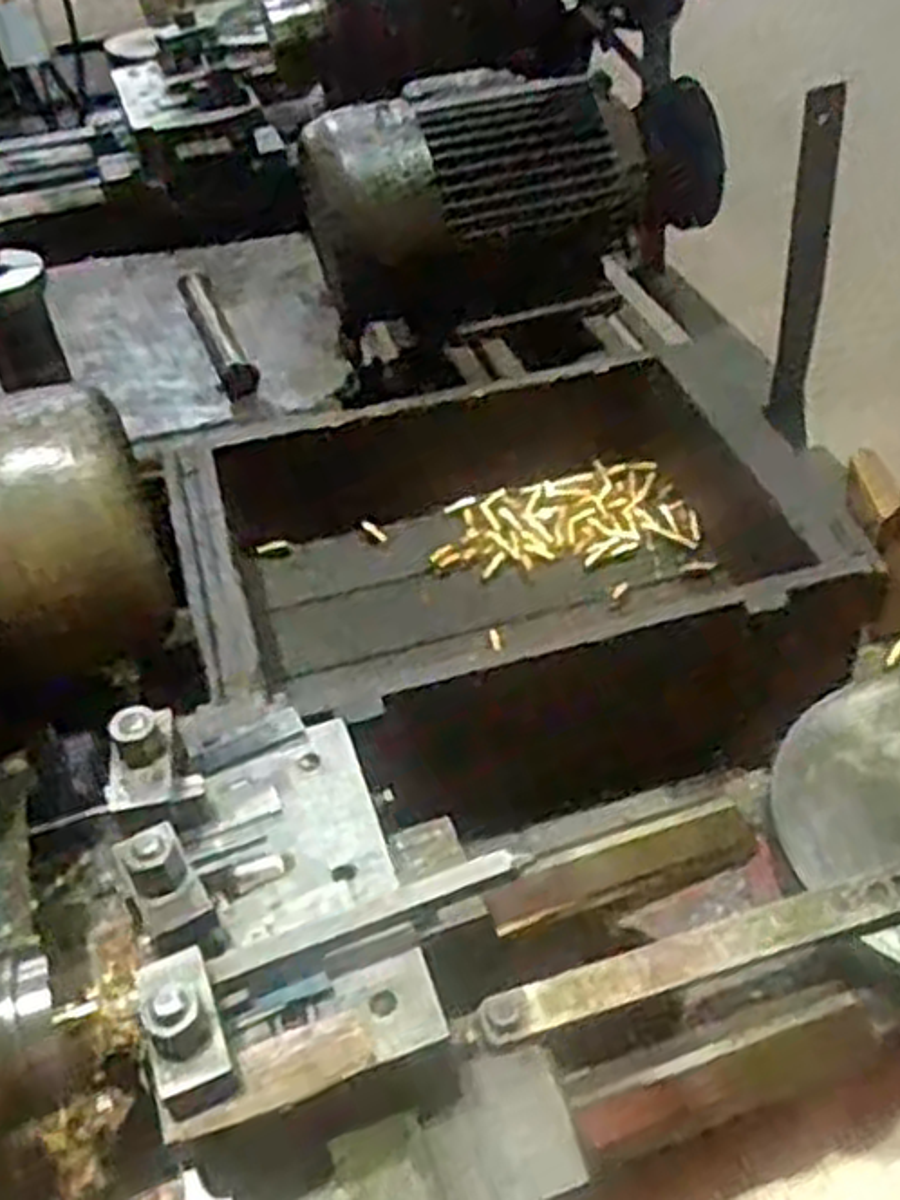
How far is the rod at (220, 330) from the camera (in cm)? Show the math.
Edges: (183, 273), (250, 397)
Actual size ≈ 11.8 cm
Size in the image = √((250 − 183)² + (397 − 273)²) = 141 px
Focal length ≈ 1190 px
Distance = focal length × actual size / size in the image = 1190 × 11.8 / 141 = 99.6 cm
